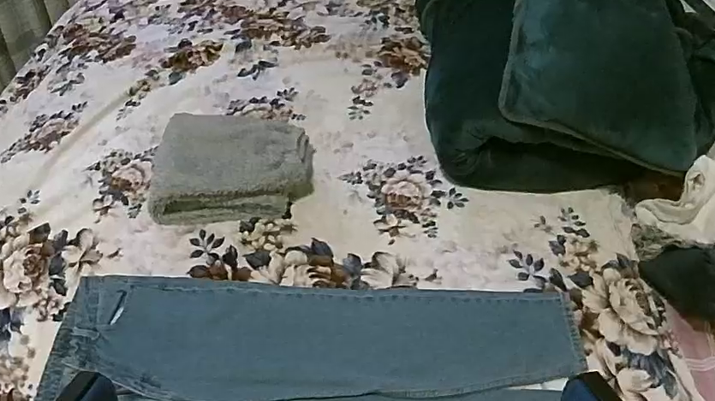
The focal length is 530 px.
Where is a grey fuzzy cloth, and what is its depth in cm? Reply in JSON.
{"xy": [216, 170], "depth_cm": 100.6}
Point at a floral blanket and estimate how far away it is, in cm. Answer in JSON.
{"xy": [40, 204], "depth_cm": 104.6}
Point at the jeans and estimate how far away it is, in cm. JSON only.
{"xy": [259, 398], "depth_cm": 75.5}
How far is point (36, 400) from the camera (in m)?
0.737
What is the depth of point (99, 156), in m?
1.143
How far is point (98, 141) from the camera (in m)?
1.184
